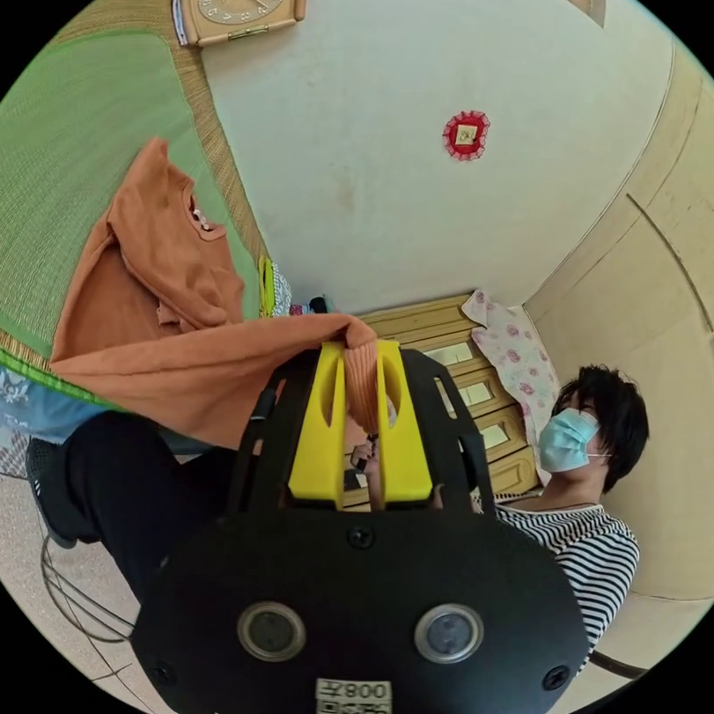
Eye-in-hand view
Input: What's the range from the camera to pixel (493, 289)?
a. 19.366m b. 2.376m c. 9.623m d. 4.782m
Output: b. 2.376m
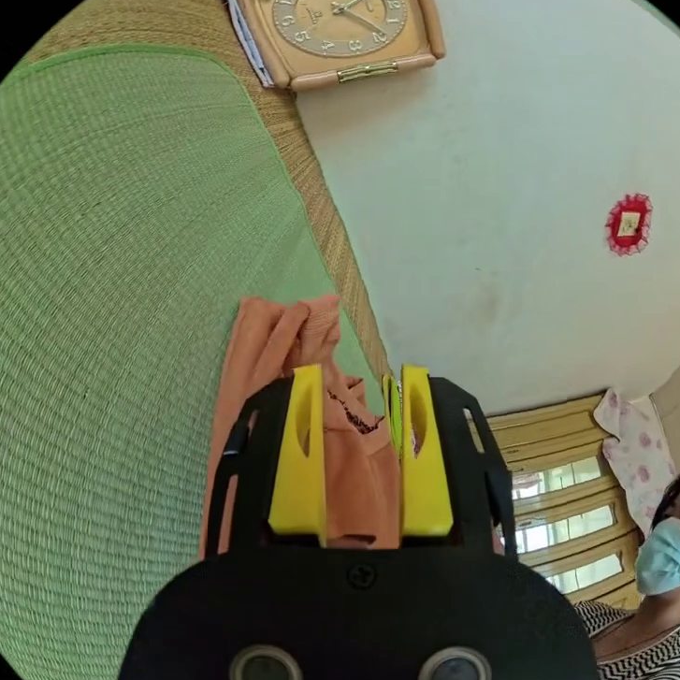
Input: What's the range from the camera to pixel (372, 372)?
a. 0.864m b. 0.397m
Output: a. 0.864m
